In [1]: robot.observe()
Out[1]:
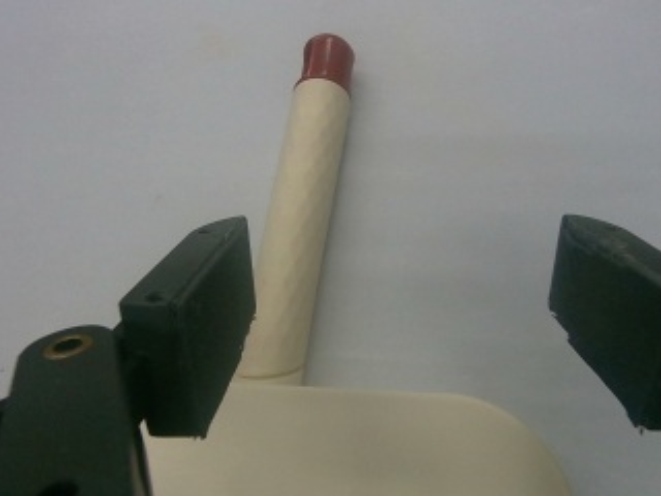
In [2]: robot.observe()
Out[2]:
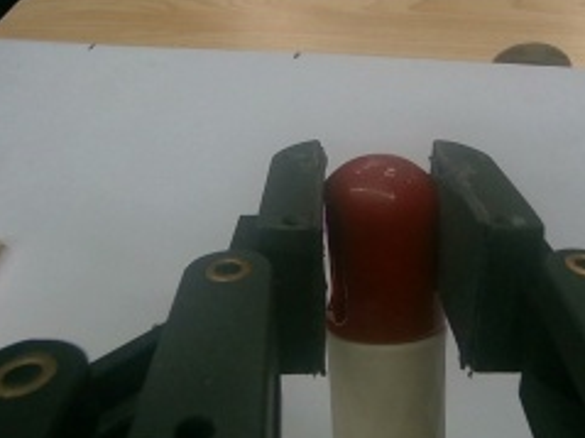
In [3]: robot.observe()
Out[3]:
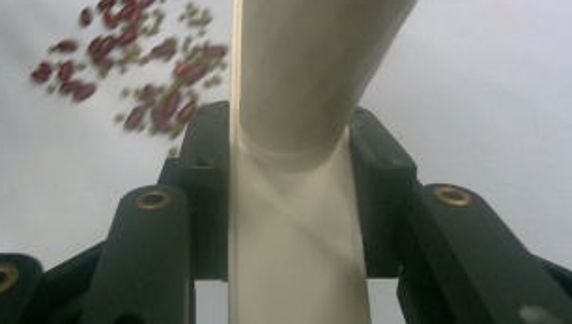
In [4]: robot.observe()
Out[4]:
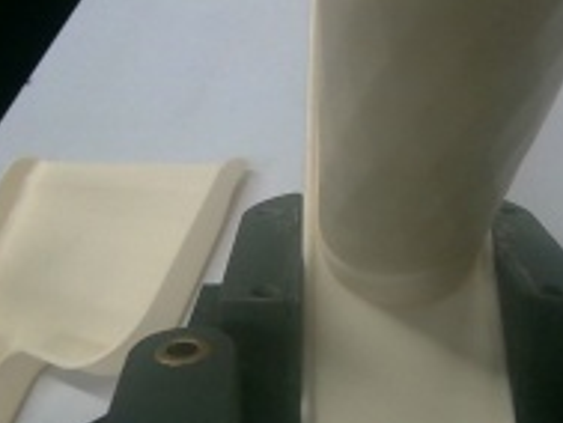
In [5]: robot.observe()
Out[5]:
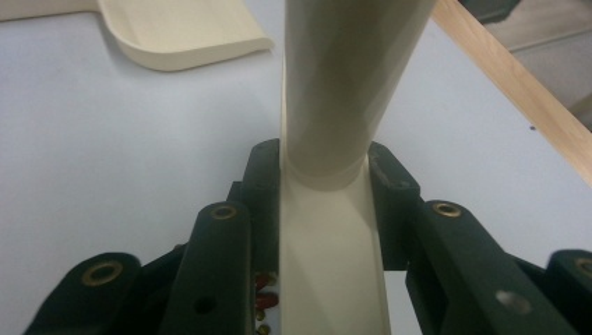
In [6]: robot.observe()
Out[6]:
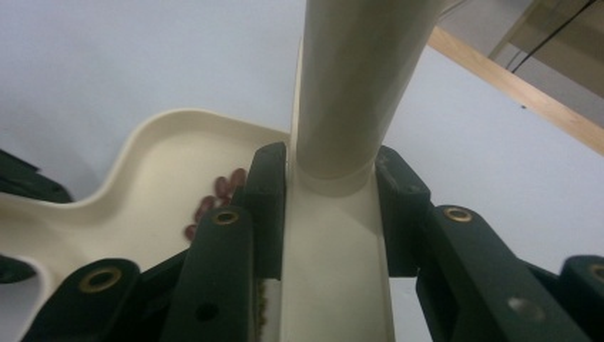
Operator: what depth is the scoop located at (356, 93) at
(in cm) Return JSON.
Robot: {"answer_cm": 6.6}
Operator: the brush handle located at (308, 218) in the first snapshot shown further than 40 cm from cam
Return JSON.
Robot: {"answer": false}
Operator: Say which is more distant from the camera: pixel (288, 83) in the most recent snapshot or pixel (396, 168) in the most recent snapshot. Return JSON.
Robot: {"answer": "pixel (288, 83) in the most recent snapshot"}
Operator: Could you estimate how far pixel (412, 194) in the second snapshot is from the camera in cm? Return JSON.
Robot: {"answer_cm": 9.0}
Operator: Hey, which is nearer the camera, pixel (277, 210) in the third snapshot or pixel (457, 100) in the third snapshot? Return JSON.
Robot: {"answer": "pixel (277, 210) in the third snapshot"}
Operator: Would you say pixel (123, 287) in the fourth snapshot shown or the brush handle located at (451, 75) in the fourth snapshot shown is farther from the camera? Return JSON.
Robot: {"answer": "pixel (123, 287) in the fourth snapshot shown"}
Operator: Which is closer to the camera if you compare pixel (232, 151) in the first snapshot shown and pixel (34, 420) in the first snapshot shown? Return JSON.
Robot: {"answer": "pixel (34, 420) in the first snapshot shown"}
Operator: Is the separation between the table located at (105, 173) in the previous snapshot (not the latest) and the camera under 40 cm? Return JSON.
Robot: {"answer": true}
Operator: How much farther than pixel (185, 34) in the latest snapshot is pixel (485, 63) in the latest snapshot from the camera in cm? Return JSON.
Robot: {"answer_cm": 13.4}
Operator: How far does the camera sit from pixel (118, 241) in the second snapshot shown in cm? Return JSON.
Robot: {"answer_cm": 32.7}
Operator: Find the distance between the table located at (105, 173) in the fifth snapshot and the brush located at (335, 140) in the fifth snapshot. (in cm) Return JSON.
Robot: {"answer_cm": 14.1}
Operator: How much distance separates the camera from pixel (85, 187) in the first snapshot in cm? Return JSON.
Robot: {"answer_cm": 20.8}
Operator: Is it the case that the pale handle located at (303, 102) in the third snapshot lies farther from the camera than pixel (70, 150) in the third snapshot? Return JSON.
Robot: {"answer": false}
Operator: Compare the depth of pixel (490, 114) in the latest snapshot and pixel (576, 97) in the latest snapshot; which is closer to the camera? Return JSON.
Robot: {"answer": "pixel (490, 114) in the latest snapshot"}
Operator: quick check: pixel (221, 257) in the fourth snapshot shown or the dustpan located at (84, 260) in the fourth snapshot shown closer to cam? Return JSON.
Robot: {"answer": "pixel (221, 257) in the fourth snapshot shown"}
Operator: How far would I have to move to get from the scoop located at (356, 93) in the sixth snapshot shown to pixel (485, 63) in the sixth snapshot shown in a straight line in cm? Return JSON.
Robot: {"answer_cm": 40.2}
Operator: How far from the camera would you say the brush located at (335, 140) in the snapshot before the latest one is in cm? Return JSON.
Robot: {"answer_cm": 7.5}
